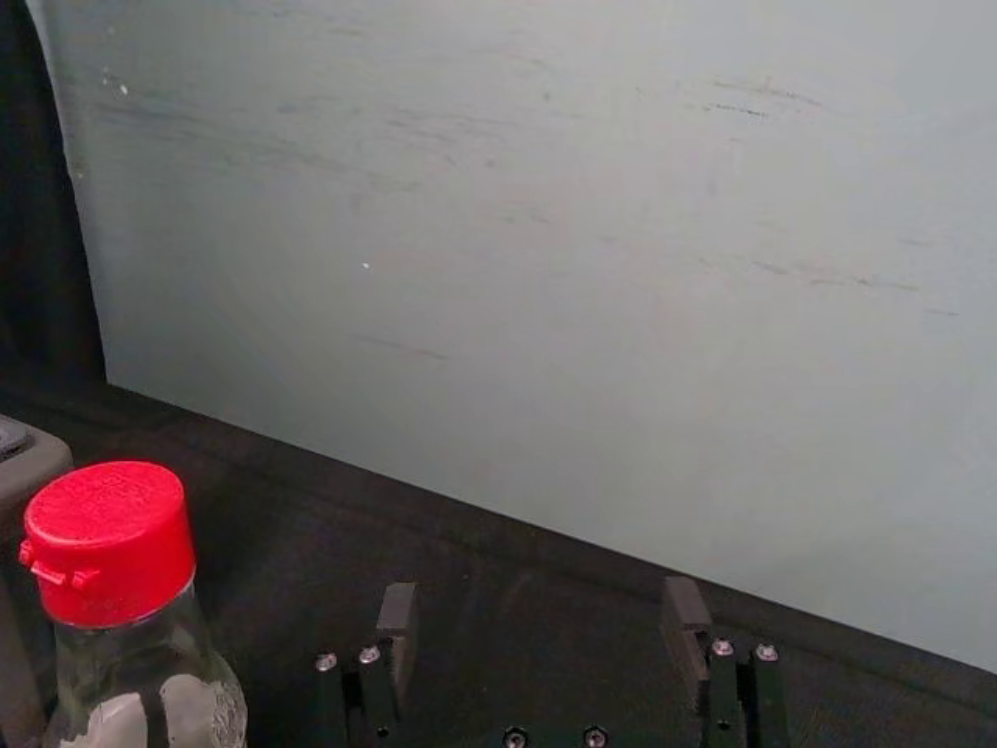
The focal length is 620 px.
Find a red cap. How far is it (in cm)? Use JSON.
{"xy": [109, 552], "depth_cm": 12.0}
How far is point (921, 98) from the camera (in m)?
0.48
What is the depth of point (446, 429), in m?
0.75
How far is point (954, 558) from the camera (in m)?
0.62
